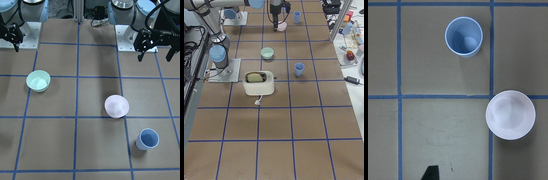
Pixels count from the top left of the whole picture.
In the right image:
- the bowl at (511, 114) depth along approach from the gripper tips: 36.5 cm
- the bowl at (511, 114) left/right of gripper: Right
